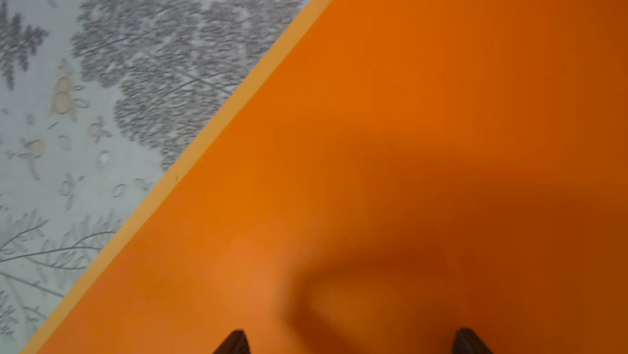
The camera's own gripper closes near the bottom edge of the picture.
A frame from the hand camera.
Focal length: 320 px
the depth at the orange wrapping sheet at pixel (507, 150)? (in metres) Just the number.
0.096

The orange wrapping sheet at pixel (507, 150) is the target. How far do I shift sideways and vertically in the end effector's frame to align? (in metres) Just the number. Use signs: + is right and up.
0.049, 0.049

